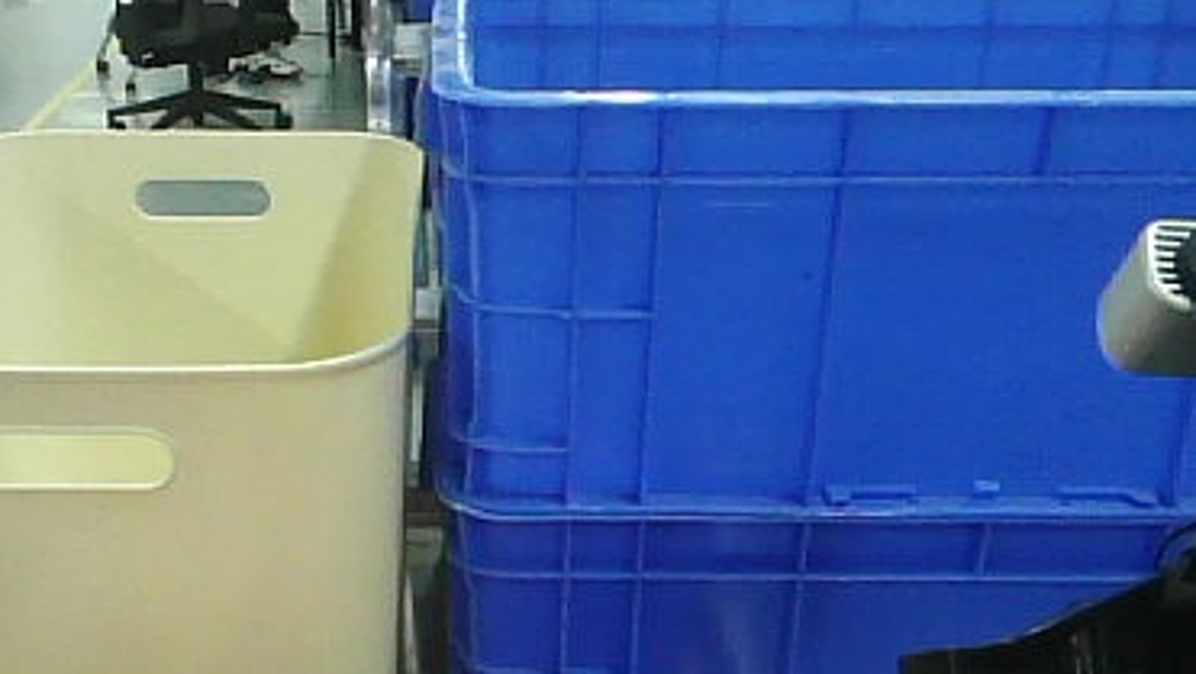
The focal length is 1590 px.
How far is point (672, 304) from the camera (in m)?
0.583
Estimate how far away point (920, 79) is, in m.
0.839
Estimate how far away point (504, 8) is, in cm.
82.5
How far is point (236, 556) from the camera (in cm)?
60.2
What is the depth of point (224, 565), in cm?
60.4
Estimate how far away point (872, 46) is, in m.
0.834
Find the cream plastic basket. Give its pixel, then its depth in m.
(72, 446), 0.947 m
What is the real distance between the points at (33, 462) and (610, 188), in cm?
48.5
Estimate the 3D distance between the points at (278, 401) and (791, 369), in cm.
19.0
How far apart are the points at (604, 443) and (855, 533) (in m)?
0.106
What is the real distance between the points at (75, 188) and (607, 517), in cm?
43.4
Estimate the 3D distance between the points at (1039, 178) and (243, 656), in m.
0.344
